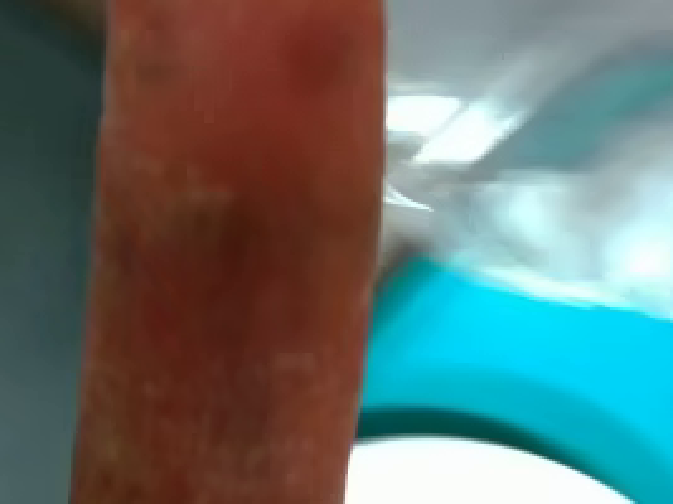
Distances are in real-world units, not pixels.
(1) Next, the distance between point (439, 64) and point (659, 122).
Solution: Approximately 64 mm.
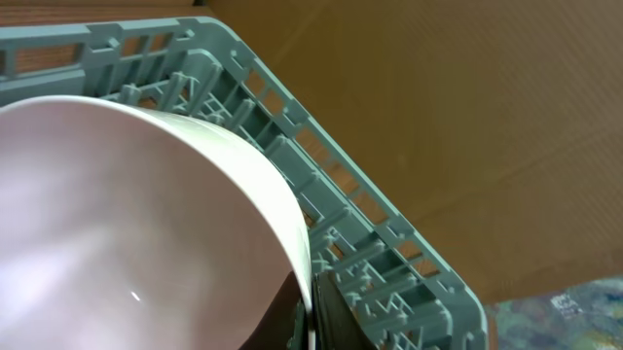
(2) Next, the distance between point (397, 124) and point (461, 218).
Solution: Approximately 191 mm.
